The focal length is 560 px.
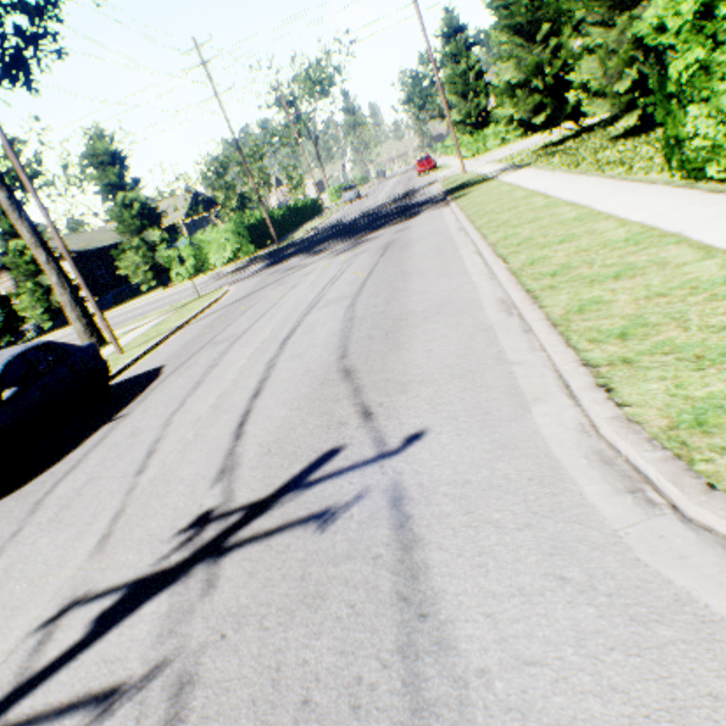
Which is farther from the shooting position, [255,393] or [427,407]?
[255,393]

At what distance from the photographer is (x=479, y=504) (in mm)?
3609

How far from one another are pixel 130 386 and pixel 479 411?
8.85 metres

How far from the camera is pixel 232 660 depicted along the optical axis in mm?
3043

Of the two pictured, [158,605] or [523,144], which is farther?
[523,144]

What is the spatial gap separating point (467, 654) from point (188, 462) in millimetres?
4398

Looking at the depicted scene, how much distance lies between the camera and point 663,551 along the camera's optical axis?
2.69 m

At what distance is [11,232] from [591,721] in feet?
146

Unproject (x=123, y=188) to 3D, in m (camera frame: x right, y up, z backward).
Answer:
(-15.44, 11.14, -36.30)

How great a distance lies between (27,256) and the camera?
37.4m

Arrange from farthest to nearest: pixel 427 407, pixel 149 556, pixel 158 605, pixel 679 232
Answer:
pixel 679 232, pixel 427 407, pixel 149 556, pixel 158 605

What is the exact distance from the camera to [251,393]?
25.5 feet

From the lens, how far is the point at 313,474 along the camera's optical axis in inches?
190

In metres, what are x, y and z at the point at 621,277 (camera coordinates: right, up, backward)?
(2.86, 0.93, -6.35)

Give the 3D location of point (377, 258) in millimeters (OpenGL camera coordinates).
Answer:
(380, 2786, -15323)

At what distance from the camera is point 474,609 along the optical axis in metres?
2.77

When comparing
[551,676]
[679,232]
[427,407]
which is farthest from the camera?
[679,232]

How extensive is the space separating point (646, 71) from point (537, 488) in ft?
59.3

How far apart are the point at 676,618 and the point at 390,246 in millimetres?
15070

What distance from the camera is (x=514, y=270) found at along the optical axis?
8355 millimetres

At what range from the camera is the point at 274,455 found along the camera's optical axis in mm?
5513

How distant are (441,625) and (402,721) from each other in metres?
0.53
